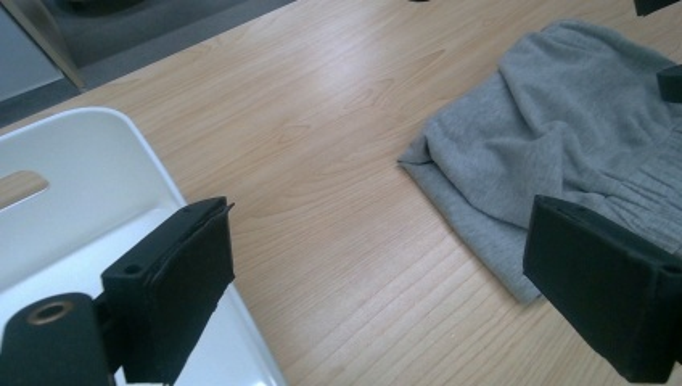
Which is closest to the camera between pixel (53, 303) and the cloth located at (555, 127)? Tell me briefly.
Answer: The closer one is pixel (53, 303).
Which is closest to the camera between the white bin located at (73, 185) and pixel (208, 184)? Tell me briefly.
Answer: The closer one is the white bin located at (73, 185).
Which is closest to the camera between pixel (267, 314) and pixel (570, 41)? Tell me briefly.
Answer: The closer one is pixel (267, 314).
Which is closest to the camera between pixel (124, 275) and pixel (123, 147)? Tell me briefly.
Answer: The closer one is pixel (124, 275).
